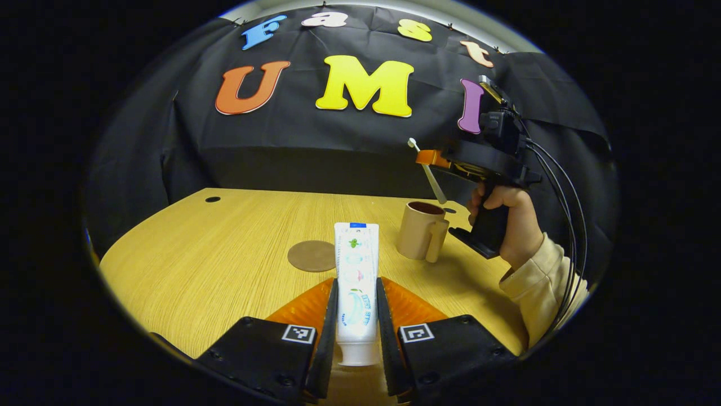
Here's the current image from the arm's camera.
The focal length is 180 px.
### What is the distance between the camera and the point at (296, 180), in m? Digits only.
0.586

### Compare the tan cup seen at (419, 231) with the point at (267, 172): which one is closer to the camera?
tan cup seen at (419, 231)

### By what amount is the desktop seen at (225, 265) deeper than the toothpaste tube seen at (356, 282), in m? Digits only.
0.081

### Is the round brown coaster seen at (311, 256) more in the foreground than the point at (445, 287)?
No

